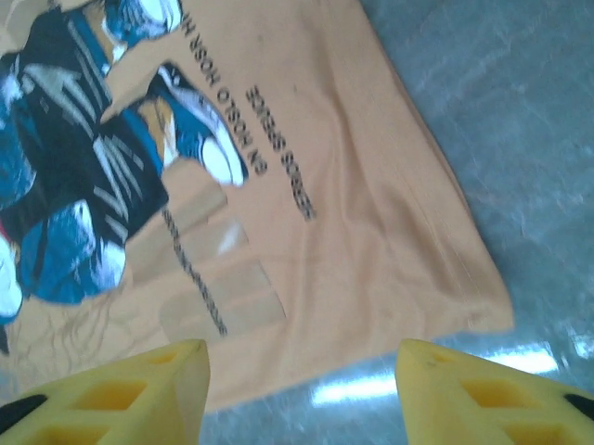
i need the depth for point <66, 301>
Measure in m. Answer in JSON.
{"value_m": 0.287}
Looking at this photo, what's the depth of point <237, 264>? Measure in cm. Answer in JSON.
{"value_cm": 21.8}
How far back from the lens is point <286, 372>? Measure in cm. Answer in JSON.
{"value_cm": 22.1}
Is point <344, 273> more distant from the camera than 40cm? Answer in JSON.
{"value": false}
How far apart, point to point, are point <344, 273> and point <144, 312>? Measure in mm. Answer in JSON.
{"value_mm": 153}
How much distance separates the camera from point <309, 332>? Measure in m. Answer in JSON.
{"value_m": 0.209}
